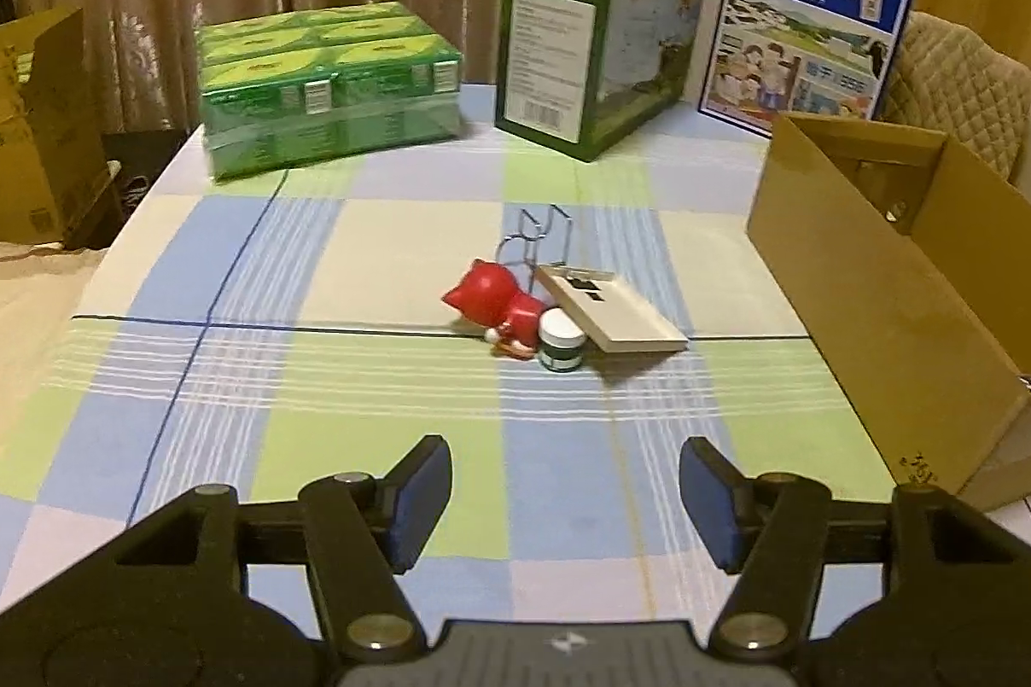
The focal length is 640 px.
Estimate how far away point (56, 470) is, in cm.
29.1
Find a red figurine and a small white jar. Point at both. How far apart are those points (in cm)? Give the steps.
Red figurine: pixel (500, 296), depth ≈ 42.6 cm
Small white jar: pixel (562, 340), depth ≈ 41.0 cm
Gap across the image ≈ 5.0 cm
Depth gap = 42.6 - 41.0 = 1.6 cm
Distance = √(gap across the image² + depth gap²) = √(5.0² + 1.6²) = 5.2 cm
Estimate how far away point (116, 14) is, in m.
1.245
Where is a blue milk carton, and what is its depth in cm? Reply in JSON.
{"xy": [806, 20], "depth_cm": 66.1}
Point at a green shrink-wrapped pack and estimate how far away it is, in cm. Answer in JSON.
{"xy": [325, 84], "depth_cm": 54.3}
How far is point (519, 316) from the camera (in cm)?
42.3
